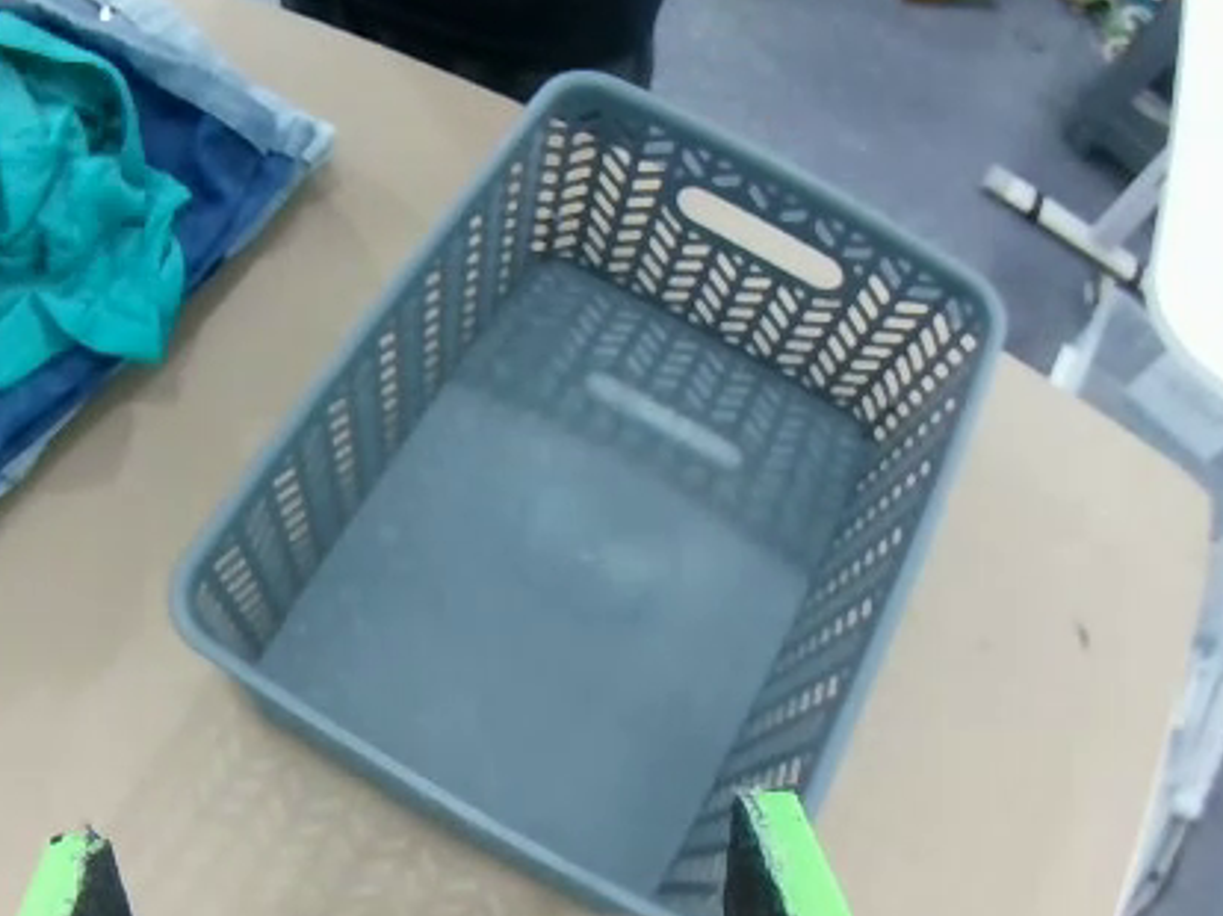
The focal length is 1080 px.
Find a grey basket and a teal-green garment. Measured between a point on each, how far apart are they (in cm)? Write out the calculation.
Grey basket: pixel (571, 562), depth ~ 49.0 cm
Teal-green garment: pixel (19, 214), depth ~ 41.9 cm
Difference in the image plane ~ 28.3 cm
Depth difference = 49.0 - 41.9 = 7.1 cm
Distance = sqrt(difference in the image plane**2 + depth difference**2) = sqrt(28.3**2 + 7.1**2) = 29.2 cm
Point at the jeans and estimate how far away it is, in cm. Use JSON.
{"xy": [234, 143], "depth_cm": 48.7}
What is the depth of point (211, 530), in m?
0.352
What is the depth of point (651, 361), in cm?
53.2
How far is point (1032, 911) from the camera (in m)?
0.453
